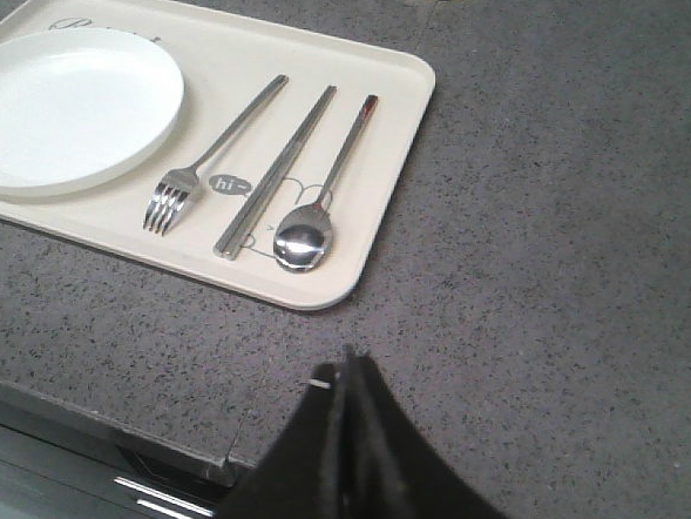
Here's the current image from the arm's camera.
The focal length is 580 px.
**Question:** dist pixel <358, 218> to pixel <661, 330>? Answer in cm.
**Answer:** 19.7cm.

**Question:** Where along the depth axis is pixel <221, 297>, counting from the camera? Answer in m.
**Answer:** 0.355m.

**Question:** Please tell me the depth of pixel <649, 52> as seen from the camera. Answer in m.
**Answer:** 0.523m.

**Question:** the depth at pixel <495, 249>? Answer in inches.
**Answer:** 15.1in.

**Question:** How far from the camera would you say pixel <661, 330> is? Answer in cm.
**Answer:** 35.1cm.

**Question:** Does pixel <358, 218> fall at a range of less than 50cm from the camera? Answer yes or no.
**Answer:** Yes.

